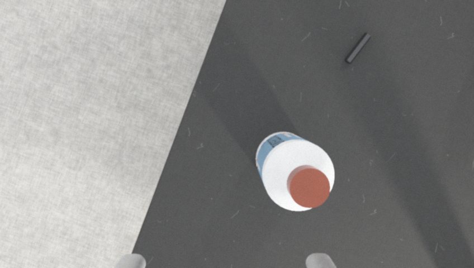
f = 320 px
Homework: in the wrist camera image, how far above or below the gripper axis is the bottle?
=> up by 2.4 cm
How far forward is the bottle, measured from the fingertips along where the gripper points?
=> 8.5 cm
The bottle, left of the hand or right of it?
=> right
Which direction, left or right, aligns the end effector with the driver bit?
=> right
My fingers vs the spot at pixel [368, 240]: how far apart, left to right?
=> right by 16.4 cm
Which gripper-frame move puts the fingers right at the spot at pixel [453, 92]?
=> right by 25.1 cm, up by 8.5 cm, forward by 20.2 cm
Estimate the left/right move needed to align the gripper with the spot at pixel [401, 177].
=> right by 19.8 cm
